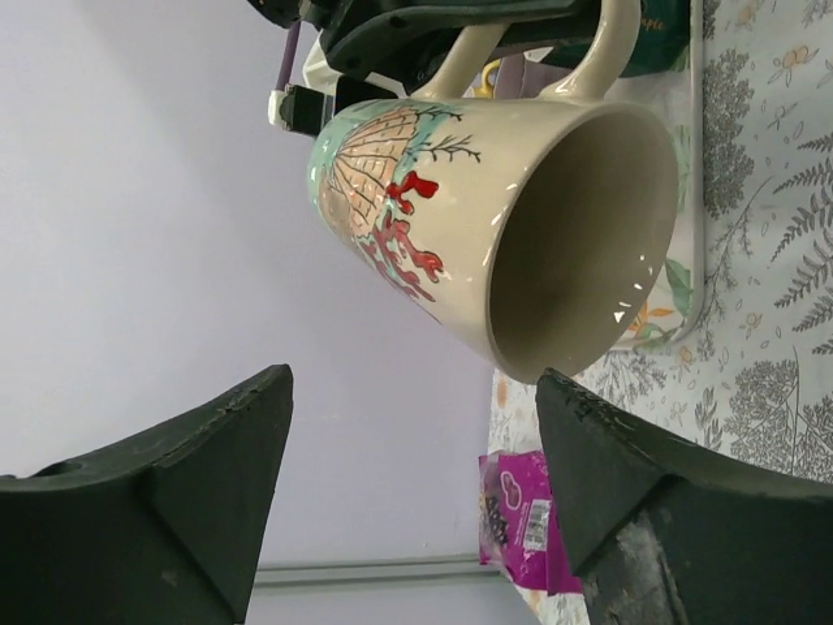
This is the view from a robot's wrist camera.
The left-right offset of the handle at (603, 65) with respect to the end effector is 0.06 metres to the right.
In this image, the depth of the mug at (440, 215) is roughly 0.15 metres.
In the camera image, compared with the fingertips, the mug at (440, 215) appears higher.
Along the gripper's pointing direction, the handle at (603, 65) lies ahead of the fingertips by 0.07 metres.
